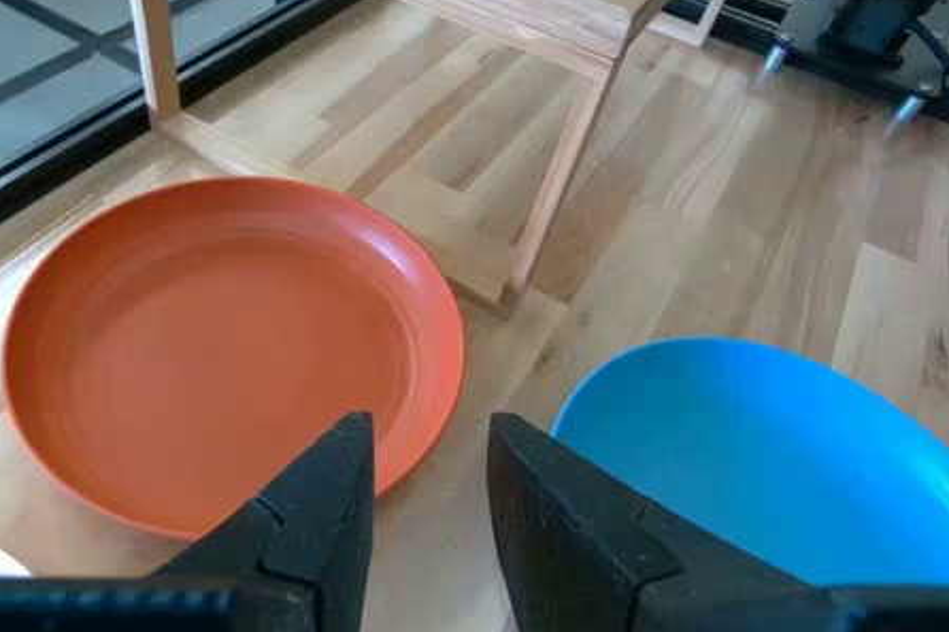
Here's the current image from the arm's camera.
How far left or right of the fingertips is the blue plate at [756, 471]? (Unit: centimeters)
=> Roughly 16 cm to the right for the blue plate at [756, 471].
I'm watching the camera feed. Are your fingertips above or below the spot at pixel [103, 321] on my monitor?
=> The fingertips appear below the spot at pixel [103, 321] in the picture.
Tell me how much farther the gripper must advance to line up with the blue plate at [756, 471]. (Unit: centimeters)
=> Roughly 18 cm ahead of the tips.
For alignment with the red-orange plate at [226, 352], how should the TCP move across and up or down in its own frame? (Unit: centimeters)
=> Aligning the claw with the red-orange plate at [226, 352] in the gripper's frame takes 8 cm to the left and 7 cm down.
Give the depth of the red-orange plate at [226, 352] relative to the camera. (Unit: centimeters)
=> About 33 cm from the camera.
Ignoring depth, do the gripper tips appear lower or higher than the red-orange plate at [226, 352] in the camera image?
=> In the camera image, the gripper tips appear lower than the red-orange plate at [226, 352].
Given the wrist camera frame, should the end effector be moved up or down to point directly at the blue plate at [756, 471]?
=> Move down in the image.
